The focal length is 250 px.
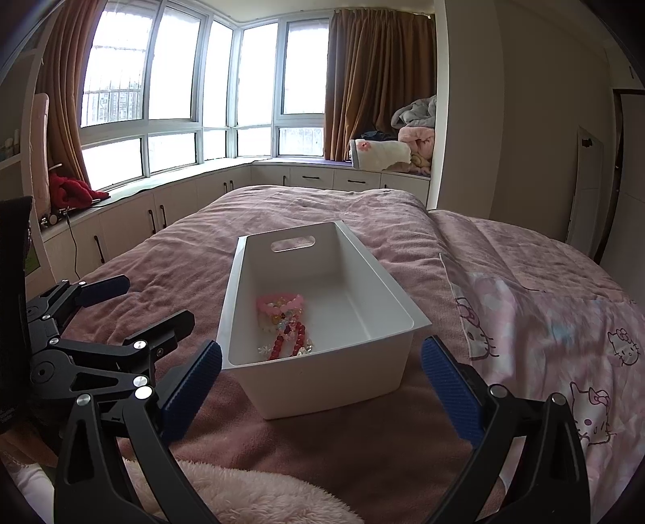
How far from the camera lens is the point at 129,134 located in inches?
45.91

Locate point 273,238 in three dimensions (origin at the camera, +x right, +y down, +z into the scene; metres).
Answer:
(-0.084, -0.052, 0.427)

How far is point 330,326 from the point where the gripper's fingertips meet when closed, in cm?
22.0

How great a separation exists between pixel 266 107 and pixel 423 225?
2441 millimetres

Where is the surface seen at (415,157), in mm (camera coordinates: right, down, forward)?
(703, -832, 1634)

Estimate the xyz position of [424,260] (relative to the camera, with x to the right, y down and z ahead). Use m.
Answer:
(0.188, -0.013, 0.428)

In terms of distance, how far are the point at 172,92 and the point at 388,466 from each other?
250.3cm

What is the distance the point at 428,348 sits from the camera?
0.337 feet

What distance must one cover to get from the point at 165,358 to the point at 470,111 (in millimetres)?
1705

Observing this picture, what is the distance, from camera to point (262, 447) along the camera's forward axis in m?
0.186

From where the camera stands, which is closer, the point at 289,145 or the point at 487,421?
the point at 487,421

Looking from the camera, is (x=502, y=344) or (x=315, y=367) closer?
(x=315, y=367)

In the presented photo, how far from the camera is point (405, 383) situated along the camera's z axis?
23.8 cm

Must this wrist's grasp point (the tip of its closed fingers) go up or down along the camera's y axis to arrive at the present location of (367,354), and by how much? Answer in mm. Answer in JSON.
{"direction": "down", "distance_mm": 33}

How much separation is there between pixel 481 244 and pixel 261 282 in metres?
0.605

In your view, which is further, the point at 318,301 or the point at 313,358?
the point at 318,301

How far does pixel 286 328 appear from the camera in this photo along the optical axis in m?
0.335

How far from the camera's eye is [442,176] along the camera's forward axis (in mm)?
1304

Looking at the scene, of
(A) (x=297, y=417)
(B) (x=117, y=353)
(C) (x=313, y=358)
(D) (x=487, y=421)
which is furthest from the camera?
(A) (x=297, y=417)

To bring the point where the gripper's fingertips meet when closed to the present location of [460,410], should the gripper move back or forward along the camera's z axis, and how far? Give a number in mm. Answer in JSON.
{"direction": "back", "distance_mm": 61}

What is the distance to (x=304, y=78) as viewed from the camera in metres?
1.963

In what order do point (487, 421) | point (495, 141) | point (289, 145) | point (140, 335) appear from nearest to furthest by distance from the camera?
1. point (487, 421)
2. point (140, 335)
3. point (495, 141)
4. point (289, 145)

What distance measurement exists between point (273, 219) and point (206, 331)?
433 mm

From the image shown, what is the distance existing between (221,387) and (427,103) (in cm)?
227.9

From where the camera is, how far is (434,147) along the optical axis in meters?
1.487

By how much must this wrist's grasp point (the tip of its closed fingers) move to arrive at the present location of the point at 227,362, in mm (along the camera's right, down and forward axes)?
(-74, 37, 44)

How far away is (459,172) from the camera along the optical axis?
1256mm
